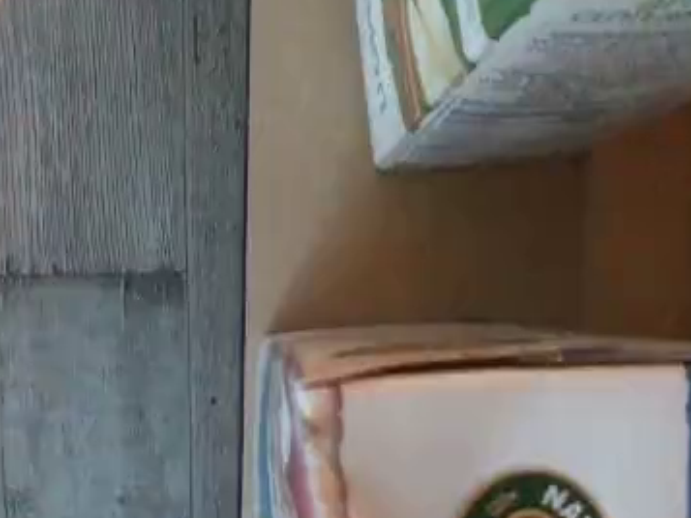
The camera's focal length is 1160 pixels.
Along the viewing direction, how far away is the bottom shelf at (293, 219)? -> 34 centimeters.
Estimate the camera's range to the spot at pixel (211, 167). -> 42 centimeters.
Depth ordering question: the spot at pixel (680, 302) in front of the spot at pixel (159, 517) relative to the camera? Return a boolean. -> True
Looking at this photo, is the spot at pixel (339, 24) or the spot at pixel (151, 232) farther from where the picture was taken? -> The spot at pixel (151, 232).
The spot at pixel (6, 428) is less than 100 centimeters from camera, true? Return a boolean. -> True
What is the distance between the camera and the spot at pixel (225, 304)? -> 42 centimeters.
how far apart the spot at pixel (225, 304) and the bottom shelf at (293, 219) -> 9 centimeters.
